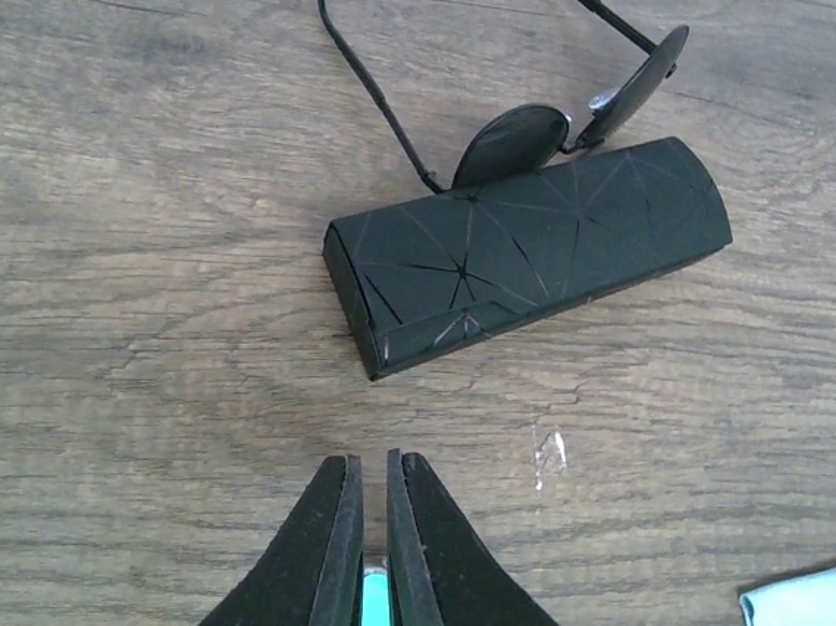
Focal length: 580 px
Q: Estimate the true distance between the black oblong case at (435, 274) and the light blue cloth at (801, 600). Report lengths in centimetres. Answer in JSON.
A: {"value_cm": 19.3}
Q: Planning a pinch grasp on the black oblong case: how wide is it in centimetres? Answer in JSON.
A: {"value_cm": 5.3}
